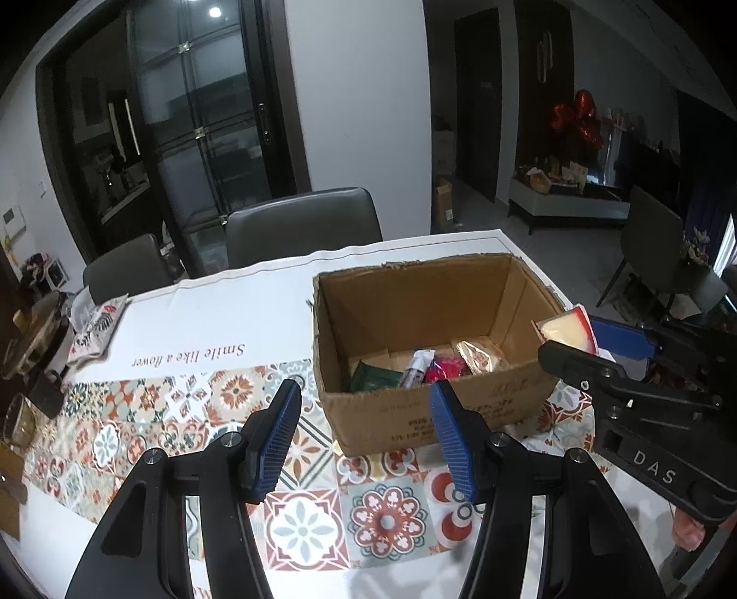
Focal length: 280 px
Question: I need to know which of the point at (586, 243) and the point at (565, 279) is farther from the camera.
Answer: point at (586, 243)

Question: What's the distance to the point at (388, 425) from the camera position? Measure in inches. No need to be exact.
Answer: 9

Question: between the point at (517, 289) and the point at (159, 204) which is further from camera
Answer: point at (159, 204)

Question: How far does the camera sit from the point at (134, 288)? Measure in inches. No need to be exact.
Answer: 25

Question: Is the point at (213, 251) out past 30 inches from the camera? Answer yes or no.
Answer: Yes.

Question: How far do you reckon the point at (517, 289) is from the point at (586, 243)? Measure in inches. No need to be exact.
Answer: 99

